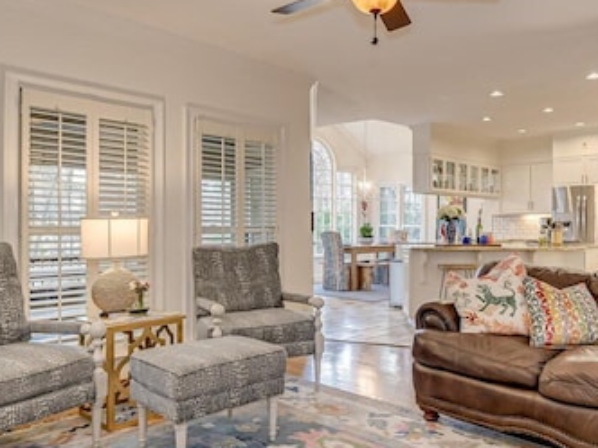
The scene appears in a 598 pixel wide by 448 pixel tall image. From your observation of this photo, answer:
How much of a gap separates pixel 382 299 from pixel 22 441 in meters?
6.20

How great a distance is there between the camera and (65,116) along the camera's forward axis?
13.3 ft

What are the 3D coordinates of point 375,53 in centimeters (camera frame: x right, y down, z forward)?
(67, -148, 480)

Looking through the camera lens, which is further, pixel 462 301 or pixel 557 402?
pixel 462 301

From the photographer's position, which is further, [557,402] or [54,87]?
[54,87]

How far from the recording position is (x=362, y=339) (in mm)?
5782

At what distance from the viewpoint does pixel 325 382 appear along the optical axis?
4.22 meters

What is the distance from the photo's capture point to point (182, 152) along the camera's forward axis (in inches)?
185

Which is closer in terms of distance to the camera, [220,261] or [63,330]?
[63,330]

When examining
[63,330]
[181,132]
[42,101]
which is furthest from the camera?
[181,132]

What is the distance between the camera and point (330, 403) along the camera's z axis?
369 cm

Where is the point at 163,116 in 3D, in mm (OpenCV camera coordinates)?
(-1036, -848, 4563)

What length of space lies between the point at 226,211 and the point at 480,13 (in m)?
2.59

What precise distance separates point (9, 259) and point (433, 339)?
2.44 meters

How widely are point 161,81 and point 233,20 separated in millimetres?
781

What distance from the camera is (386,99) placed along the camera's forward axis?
653 centimetres

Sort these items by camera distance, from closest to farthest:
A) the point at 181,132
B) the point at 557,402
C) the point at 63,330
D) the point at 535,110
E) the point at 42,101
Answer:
the point at 557,402 < the point at 63,330 < the point at 42,101 < the point at 181,132 < the point at 535,110

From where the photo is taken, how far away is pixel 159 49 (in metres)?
4.54

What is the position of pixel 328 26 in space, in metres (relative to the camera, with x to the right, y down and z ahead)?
(0.23, -1.48, 4.19)

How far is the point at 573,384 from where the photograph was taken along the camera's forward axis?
2572 millimetres

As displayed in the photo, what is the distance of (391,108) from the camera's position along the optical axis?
23.1 feet

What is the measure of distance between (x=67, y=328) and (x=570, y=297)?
280 cm

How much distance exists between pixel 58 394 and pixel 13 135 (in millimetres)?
1785
